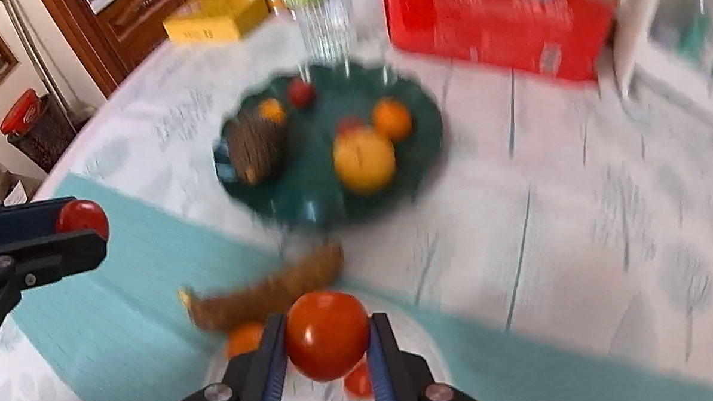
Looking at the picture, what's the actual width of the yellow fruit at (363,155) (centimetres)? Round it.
5 centimetres
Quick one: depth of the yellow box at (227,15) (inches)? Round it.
20 inches
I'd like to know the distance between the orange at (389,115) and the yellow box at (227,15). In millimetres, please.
371 millimetres
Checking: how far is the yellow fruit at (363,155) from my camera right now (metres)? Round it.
0.30 metres
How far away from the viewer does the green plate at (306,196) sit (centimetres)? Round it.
35 centimetres
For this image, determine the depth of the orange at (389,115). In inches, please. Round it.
14 inches
